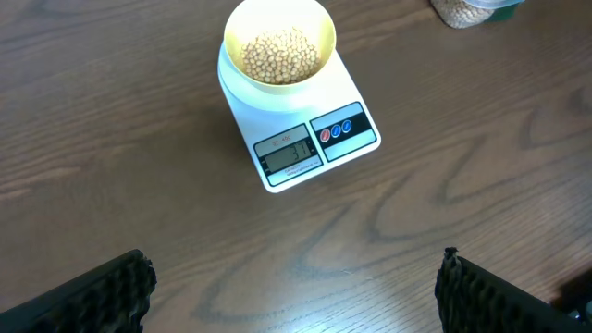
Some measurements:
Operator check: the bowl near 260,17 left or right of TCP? Left
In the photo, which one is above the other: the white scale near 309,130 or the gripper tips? The white scale near 309,130
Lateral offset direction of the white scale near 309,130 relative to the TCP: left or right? Right
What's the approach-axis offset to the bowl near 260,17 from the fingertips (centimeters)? About 31.4 centimeters
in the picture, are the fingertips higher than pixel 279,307 Yes
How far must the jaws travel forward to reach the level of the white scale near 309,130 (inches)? About 10.6 inches
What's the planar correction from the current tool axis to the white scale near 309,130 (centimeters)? 1.3 centimeters to the right and 4.7 centimeters down
